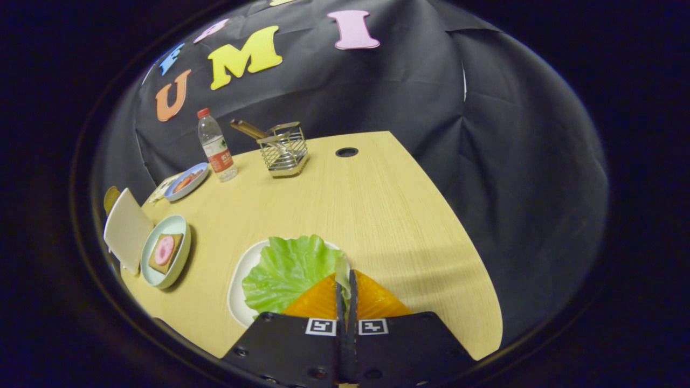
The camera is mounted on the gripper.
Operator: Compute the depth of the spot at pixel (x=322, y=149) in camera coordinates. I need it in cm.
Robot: It's about 48.0 cm away.
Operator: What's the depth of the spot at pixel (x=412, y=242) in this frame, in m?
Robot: 0.198 m from the camera.
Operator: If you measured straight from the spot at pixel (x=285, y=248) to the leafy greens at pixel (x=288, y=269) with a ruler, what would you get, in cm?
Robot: Estimated: 3.0 cm.
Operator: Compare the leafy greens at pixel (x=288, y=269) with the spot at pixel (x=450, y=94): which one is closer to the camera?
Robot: Closer: the leafy greens at pixel (x=288, y=269)
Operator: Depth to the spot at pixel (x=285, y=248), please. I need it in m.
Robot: About 0.173 m from the camera.
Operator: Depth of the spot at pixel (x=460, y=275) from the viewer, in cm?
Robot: About 14.7 cm from the camera.
